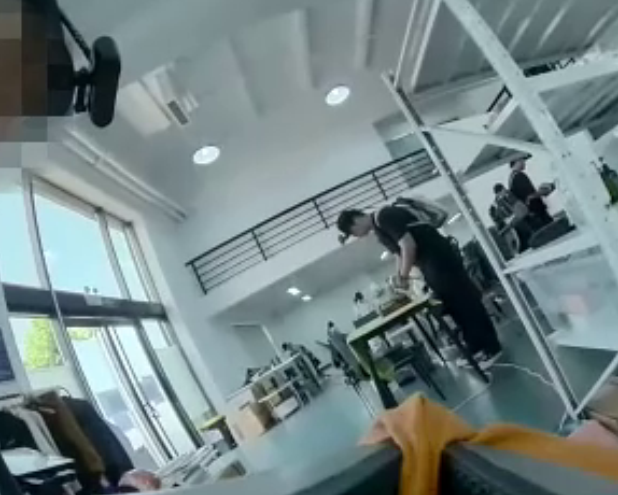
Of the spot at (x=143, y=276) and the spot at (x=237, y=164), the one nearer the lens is the spot at (x=143, y=276).
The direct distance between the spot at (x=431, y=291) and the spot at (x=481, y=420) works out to 1.01 meters.
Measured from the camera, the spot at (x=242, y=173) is 6.91 meters away.
